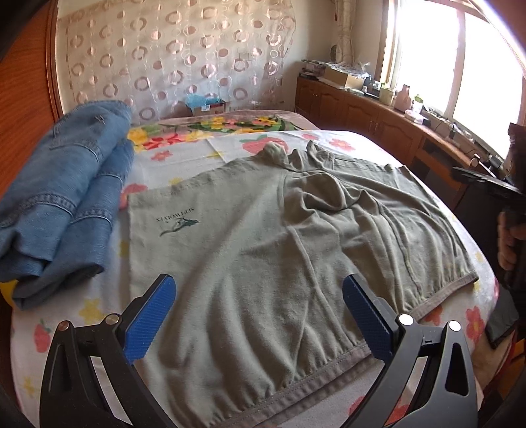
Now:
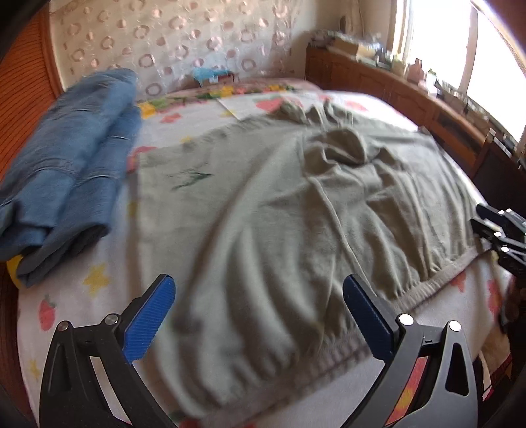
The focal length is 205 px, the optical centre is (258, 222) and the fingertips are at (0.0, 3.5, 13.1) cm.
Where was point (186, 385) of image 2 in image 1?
[174, 411]
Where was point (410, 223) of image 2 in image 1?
[383, 267]
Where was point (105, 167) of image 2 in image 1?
[99, 207]
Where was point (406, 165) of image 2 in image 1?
[384, 208]
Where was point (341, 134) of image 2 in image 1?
[320, 180]
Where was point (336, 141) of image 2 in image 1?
[315, 187]
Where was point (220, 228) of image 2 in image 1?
[203, 275]
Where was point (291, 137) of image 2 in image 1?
[273, 183]
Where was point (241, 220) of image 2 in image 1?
[223, 268]
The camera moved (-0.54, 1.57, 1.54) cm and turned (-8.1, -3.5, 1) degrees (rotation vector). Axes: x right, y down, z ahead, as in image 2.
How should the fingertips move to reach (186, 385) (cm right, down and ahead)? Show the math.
In image 1: (174, 411)
Lens distortion: too large to triangulate
Estimated depth: about 8.3 cm
Right of the camera: about -4.1 cm
Down from the camera: about 9.2 cm
From the fingertips = (right, down, depth) - fingertips = (-4.1, 9.2, 8.3) - (0.0, 3.5, 13.1) = (-4.1, 5.7, -4.8) cm
Would the fingertips close on that exact spot? no
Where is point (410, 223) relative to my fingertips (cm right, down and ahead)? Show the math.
In image 1: (383, 267)
Lens distortion: too large to triangulate
Estimated depth: about 13.8 cm
Right of the camera: about 12.8 cm
Down from the camera: about 0.1 cm
From the fingertips = (right, down, depth) - fingertips = (12.8, 0.1, 13.8) - (0.0, 3.5, 13.1) = (12.8, -3.4, 0.7) cm
Would the fingertips close on that exact spot? no
